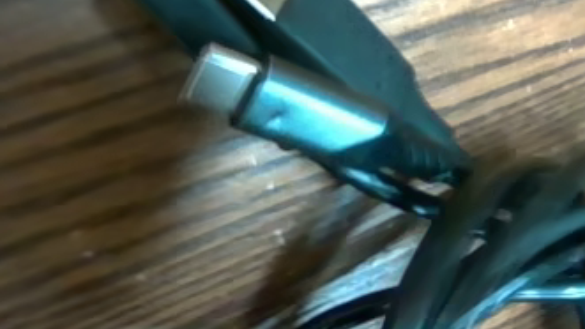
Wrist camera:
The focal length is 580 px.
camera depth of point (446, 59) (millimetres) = 105
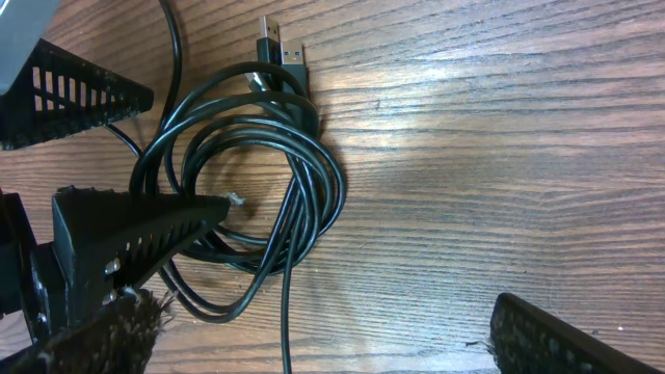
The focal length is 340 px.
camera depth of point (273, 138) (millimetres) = 182
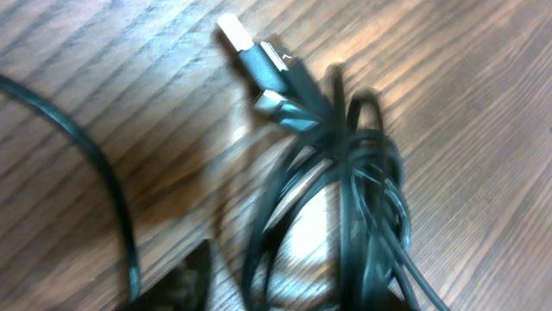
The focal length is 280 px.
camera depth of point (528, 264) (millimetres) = 213
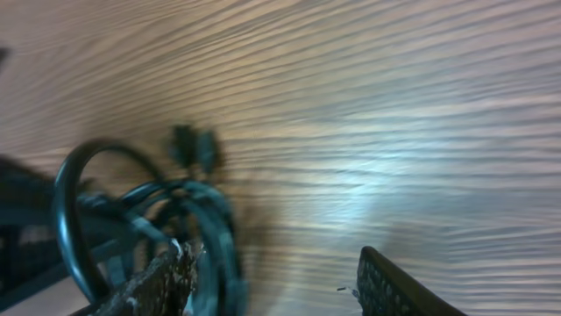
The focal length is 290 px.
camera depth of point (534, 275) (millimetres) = 143
